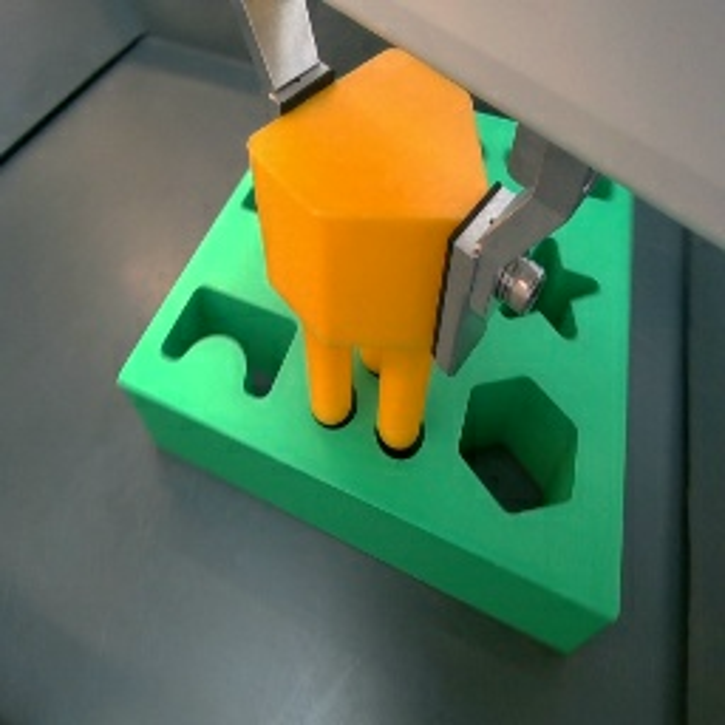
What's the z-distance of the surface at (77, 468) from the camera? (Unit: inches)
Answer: 9.7
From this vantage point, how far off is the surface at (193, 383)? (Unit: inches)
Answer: 8.2
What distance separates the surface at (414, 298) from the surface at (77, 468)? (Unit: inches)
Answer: 8.5
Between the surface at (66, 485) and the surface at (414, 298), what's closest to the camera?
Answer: surface at (414, 298)
